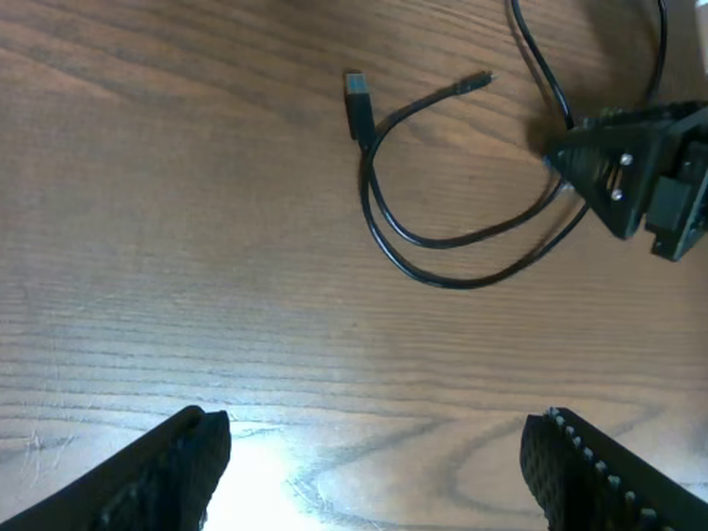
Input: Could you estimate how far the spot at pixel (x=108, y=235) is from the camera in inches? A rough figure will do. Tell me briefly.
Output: Looks like 10 in.
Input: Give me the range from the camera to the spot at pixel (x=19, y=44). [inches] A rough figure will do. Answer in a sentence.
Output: It's 10 in away.
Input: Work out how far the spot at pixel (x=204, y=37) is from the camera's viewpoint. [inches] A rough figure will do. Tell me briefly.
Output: Somewhere near 11 in.
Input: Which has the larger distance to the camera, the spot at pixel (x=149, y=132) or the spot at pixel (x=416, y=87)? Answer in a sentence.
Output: The farther one is the spot at pixel (x=416, y=87).
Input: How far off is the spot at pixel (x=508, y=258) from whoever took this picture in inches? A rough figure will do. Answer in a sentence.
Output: That's 13 in.
